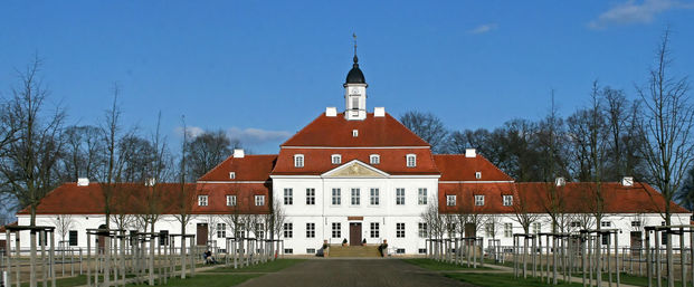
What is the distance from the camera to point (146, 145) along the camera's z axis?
262ft

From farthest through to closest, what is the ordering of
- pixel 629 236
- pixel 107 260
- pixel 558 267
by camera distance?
pixel 629 236 > pixel 558 267 > pixel 107 260

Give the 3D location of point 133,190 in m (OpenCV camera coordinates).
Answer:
(-12.19, 2.68, 47.45)

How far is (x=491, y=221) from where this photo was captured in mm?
68509

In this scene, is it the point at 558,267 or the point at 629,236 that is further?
the point at 629,236

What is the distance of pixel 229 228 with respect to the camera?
234 ft

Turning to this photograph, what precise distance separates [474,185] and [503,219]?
3810 mm

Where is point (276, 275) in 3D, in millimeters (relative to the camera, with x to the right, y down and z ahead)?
(-3077, 5767, 36194)

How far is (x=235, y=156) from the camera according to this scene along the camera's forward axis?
250 ft

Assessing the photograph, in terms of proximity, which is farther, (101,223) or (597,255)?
(101,223)

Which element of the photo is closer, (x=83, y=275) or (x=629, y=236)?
(x=83, y=275)

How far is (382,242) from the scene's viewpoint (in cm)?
6895

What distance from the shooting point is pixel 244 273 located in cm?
3817

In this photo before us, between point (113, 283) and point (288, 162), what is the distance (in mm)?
46287

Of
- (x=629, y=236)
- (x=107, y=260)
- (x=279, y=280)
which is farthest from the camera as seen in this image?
(x=629, y=236)

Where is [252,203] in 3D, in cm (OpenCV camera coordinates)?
(-793, 504, 6918)

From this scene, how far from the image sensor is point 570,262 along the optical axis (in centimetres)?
2871

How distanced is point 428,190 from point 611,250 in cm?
1591

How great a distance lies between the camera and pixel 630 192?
70.6m

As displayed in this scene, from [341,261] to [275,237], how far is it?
16381 mm

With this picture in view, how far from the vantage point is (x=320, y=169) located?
7081 cm

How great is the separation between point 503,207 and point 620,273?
32973 mm

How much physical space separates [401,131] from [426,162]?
4231 millimetres
